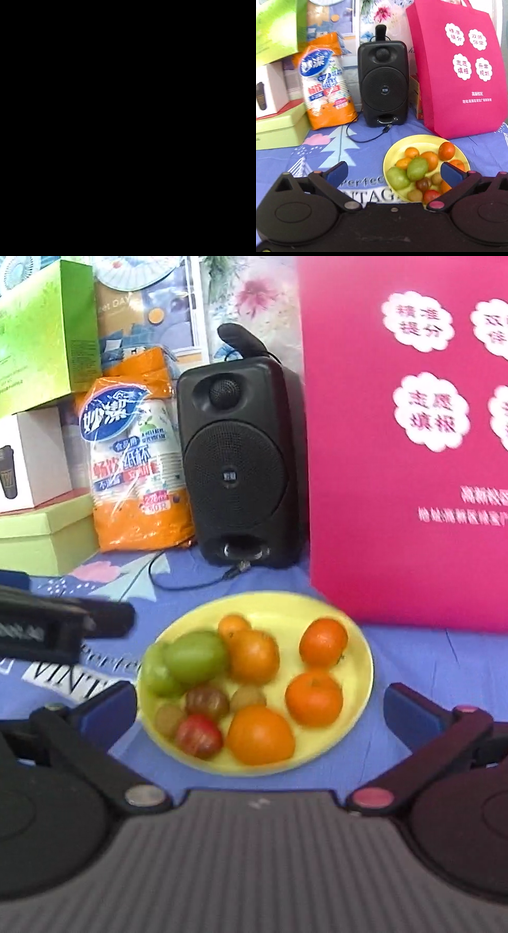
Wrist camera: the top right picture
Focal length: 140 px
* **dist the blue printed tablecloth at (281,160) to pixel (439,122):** 16.1 inches
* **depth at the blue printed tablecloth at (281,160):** 12.1 inches
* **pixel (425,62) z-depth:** 12.0 inches
